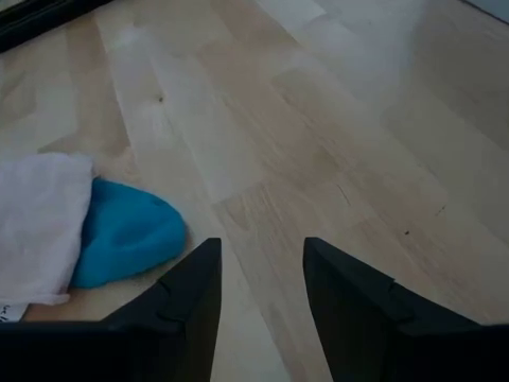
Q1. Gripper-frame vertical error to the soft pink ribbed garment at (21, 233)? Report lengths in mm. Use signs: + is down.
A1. 54

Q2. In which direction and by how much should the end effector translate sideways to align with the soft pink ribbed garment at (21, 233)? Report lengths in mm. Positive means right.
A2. -153

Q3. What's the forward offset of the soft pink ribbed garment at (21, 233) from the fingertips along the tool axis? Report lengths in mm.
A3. 115

